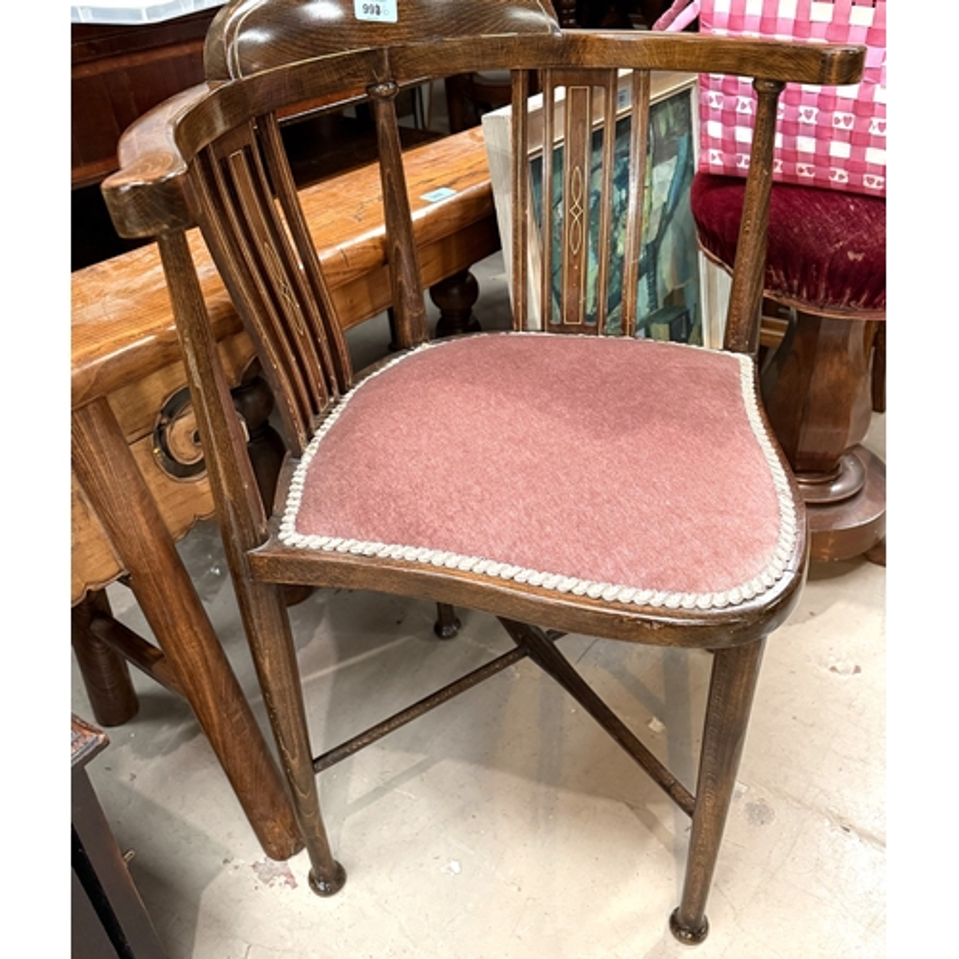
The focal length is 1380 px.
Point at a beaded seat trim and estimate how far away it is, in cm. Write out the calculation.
Location: (539, 574)
Opposite edges: (290, 490), (796, 524)
Size in pixels = √((796 − 290)² + (524 − 490)²) = 507 px
Real size ≈ 41.9 cm
Distance from the camera = focal length × real size ÷ size in pixels = 1380 × 41.9 ÷ 507 = 114.0 cm
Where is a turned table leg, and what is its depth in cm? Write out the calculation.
Location: (179, 624)
Opposite edges: (79, 409), (290, 854)
Size in pixels = √((290 − 79)² + (854 − 409)²) = 492 px
Real size ≈ 47.6 cm
Distance from the camera = focal length × real size ÷ size in pixels = 1380 × 47.6 ÷ 492 = 133.5 cm
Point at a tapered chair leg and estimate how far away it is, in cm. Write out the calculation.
Location: (288, 725)
Opposite edges: (257, 584), (330, 894)
Size in pixels = √((330 − 257)² + (894 − 584)²) = 318 px
Real size ≈ 30.1 cm
Distance from the camera = focal length × real size ÷ size in pixels = 1380 × 30.1 ÷ 318 = 130.6 cm
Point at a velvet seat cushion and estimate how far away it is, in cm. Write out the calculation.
Location: (557, 468)
Opposite edges: (307, 453), (787, 484)
Size in pixels = √((787 − 307)² + (484 − 453)²) = 481 px
Real size ≈ 42.3 cm
Distance from the camera = focal length × real size ÷ size in pixels = 1380 × 42.3 ÷ 481 = 121.4 cm
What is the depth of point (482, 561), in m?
1.16
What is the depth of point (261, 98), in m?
1.23
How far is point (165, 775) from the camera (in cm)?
160.3
